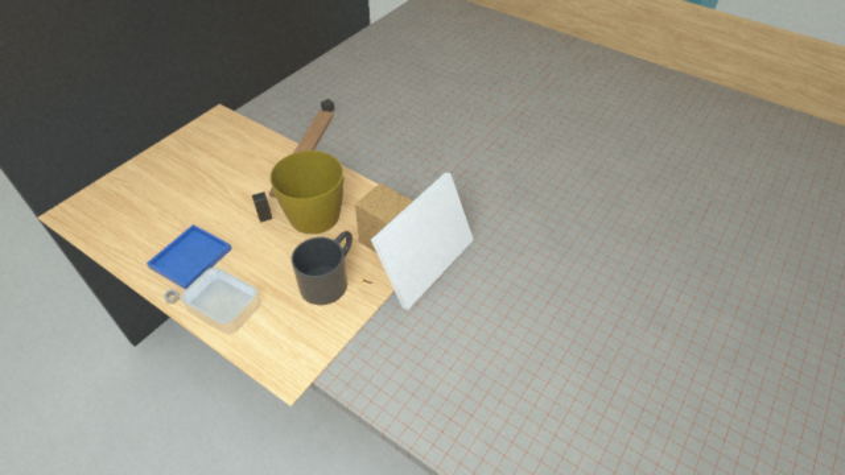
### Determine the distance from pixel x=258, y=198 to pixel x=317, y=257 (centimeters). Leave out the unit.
15.1

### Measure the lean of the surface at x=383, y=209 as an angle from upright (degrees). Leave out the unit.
90

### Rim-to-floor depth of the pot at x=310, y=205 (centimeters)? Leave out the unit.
9.4

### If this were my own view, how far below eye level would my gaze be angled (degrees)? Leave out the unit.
49

